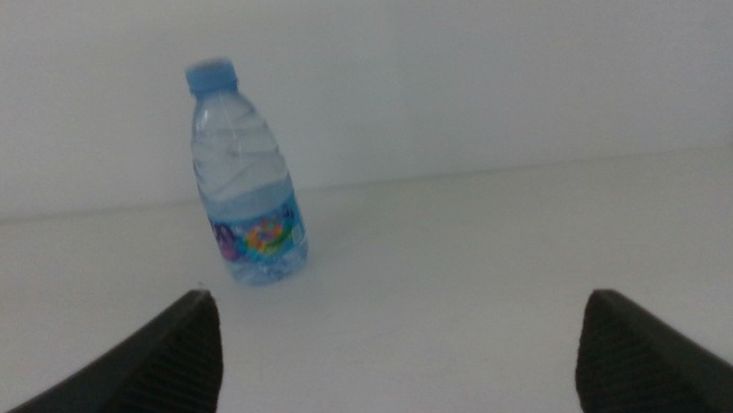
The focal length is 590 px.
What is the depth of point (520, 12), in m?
0.49
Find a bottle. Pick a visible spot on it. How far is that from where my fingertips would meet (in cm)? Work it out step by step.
Where the fingertips would meet: pixel (397, 339), depth ≈ 11.9 cm
Bottle: pixel (245, 185), depth ≈ 41.5 cm
Forward = object depth − fingertip depth = 41.5 − 11.9 = 29.6 cm
Right of the fingertips ≈ -8.8 cm
Down from the fingertips ≈ -2.8 cm
Total distance = √(forward² + right² + down²) = √(29.6² + (-8.8)² + (-2.8)²) = 31.0 cm
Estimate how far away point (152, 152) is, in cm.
58.5
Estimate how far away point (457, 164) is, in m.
0.56
